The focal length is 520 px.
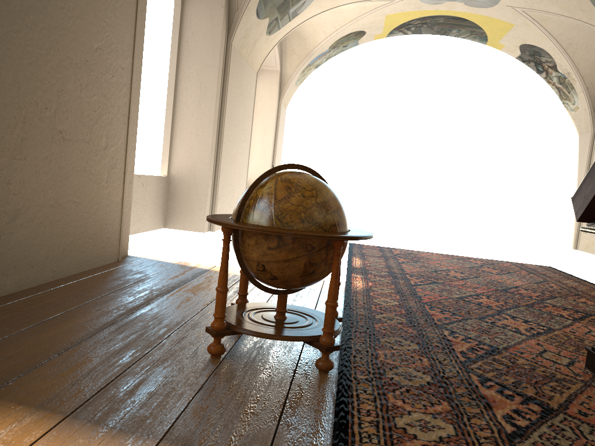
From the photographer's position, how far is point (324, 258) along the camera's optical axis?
365 centimetres

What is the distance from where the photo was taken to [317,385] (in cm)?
337

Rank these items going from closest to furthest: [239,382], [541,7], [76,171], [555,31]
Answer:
[239,382]
[76,171]
[541,7]
[555,31]

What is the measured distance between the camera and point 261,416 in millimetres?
2844

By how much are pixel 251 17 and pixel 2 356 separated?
1017 centimetres

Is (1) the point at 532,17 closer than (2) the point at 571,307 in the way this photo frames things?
No

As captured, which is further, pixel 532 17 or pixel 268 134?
pixel 268 134

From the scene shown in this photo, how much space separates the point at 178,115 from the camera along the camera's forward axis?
437 inches

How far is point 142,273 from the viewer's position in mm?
6316

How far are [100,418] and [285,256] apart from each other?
1.53m

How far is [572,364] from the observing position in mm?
4321

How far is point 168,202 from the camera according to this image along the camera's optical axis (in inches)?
444

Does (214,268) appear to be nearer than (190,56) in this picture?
Yes

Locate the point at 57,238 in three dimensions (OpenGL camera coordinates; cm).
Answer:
(-253, -5, -543)

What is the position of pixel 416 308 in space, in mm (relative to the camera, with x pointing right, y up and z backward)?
(1354, -859, -5871)

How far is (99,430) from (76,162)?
12.6 ft

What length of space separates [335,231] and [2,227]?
301cm

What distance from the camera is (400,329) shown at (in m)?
4.89

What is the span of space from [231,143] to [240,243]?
905 centimetres

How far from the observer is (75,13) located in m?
5.28

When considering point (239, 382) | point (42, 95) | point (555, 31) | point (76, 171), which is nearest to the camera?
point (239, 382)

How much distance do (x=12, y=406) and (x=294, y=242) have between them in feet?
6.19

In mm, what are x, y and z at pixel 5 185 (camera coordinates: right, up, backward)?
(-2567, 420, -4529)
